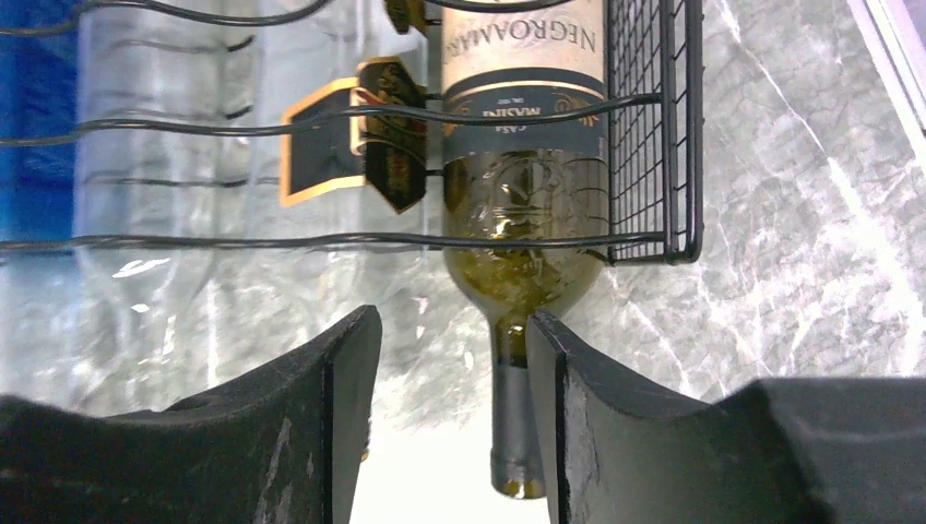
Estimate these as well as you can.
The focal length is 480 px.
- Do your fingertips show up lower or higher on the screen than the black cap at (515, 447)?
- The fingertips are higher in the image.
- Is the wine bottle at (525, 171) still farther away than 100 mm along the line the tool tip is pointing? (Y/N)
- N
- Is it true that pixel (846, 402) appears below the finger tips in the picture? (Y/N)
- Y.
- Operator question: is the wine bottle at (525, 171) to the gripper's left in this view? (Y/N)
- N
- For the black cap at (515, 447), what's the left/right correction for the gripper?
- Something like 2.5 cm to the right.
